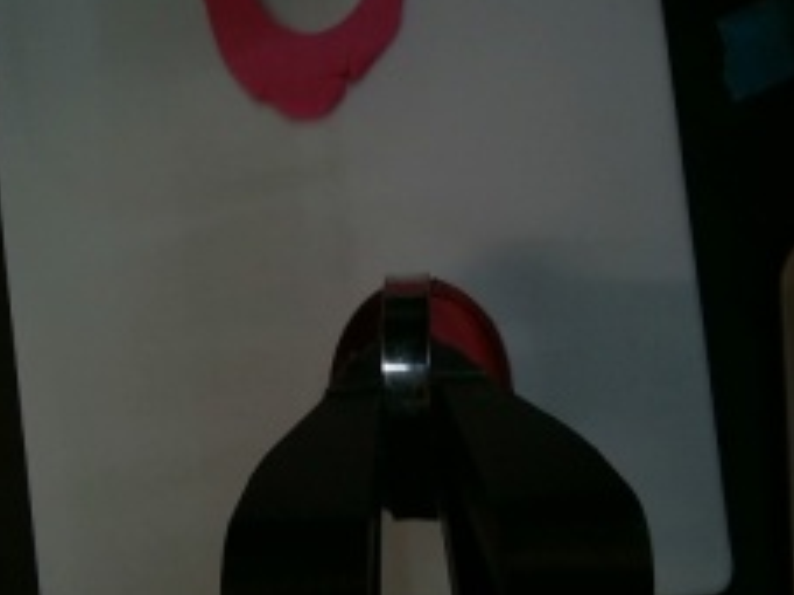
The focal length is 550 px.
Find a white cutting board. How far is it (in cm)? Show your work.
Position in the image: (190, 260)
Edge pixels: (7, 268), (682, 199)
Span in pixels = √((682 - 7)² + (268 - 199)²) = 679 px
Real span ≈ 25.9 cm
Depth = focal length × real span / span in pixels = 550 × 25.9 / 679 = 21.0 cm
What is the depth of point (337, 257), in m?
0.203
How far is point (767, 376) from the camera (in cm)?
18.0
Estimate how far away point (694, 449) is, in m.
0.183
